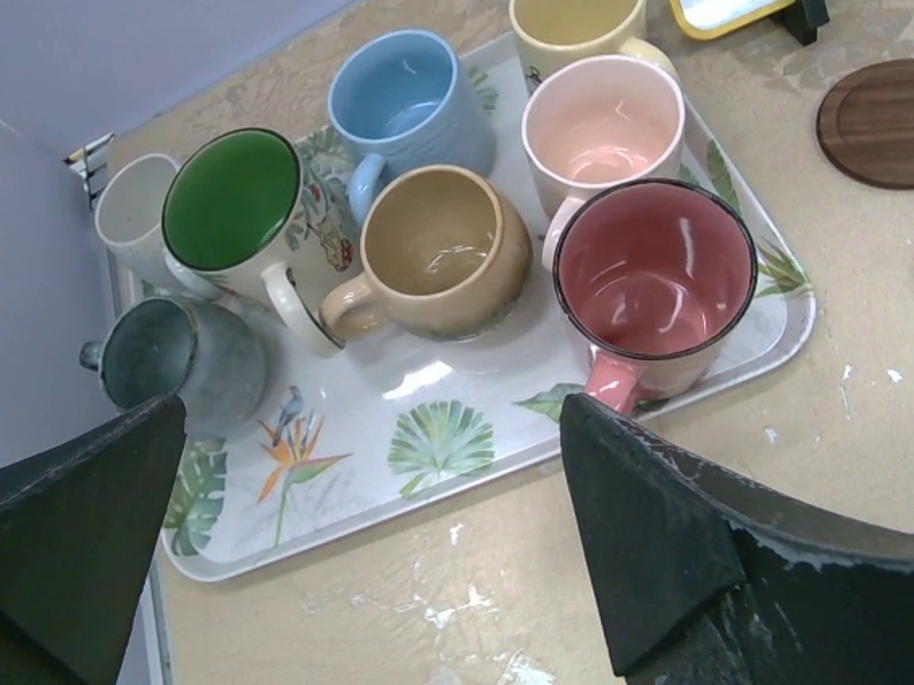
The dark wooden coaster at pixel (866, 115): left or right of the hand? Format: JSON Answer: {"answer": "right"}
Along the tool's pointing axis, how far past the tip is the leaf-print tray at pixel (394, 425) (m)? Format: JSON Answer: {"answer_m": 0.142}
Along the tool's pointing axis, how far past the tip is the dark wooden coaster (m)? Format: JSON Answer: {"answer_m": 0.262}
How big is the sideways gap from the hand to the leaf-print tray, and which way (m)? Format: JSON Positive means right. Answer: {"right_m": 0.002}
